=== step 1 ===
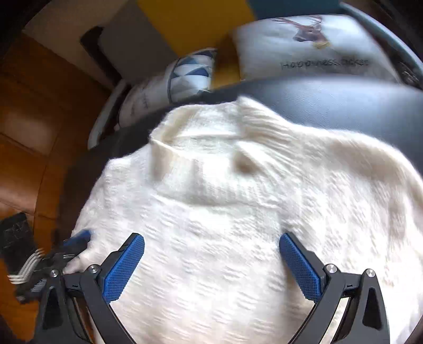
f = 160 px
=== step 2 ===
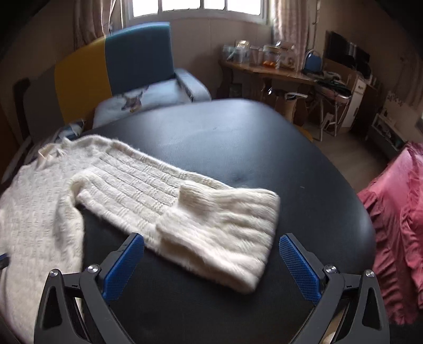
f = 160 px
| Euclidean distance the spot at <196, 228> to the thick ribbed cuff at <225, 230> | 3.3 cm |
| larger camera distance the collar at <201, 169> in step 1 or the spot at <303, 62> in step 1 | the spot at <303, 62> in step 1 |
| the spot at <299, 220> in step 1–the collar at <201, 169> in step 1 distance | 10.6 cm |
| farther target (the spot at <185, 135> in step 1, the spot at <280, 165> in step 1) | the spot at <185, 135> in step 1 |
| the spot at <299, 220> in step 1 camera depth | 10.9 cm |
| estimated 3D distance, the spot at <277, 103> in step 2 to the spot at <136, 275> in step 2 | 105.1 cm |
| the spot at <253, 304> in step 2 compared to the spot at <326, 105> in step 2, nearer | the spot at <253, 304> in step 2 |
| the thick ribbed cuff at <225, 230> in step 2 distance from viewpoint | 17.8 cm |
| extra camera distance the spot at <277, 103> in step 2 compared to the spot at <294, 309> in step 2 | 72.6 cm |
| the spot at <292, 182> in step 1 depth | 12.2 cm |
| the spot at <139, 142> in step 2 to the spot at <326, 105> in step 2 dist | 158.1 cm |
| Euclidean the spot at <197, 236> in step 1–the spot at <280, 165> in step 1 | 9.9 cm |
